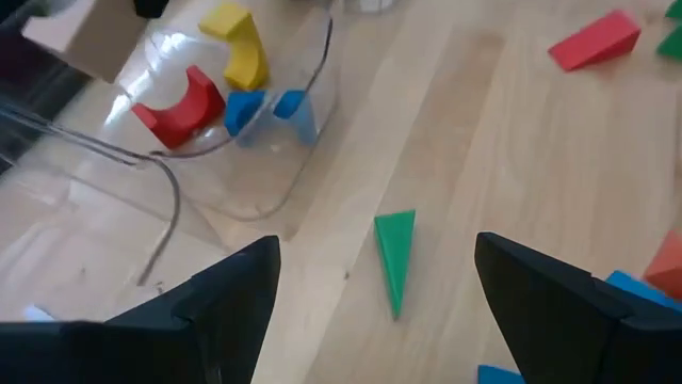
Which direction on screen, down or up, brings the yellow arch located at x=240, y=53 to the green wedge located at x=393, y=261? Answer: down
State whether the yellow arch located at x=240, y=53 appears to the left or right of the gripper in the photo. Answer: left
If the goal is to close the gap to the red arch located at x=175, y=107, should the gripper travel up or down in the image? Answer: up
